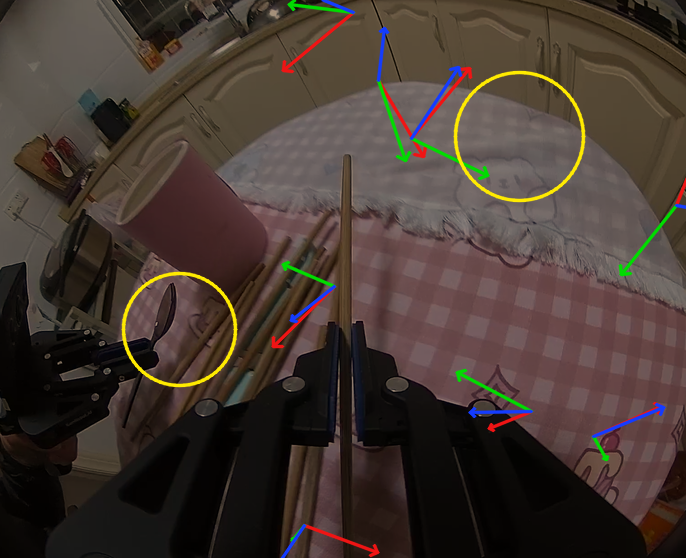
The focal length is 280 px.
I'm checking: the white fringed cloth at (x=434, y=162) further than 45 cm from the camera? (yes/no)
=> no
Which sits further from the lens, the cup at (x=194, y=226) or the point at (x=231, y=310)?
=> the point at (x=231, y=310)
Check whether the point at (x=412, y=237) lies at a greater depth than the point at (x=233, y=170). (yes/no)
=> no
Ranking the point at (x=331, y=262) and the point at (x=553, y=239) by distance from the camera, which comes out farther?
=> the point at (x=331, y=262)
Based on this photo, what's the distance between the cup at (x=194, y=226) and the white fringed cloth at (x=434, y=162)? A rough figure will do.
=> 19 cm
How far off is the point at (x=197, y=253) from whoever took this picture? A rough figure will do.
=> 18 cm
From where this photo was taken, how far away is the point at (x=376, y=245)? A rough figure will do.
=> 19 cm
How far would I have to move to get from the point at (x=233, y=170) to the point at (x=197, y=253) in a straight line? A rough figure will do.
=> 19 cm
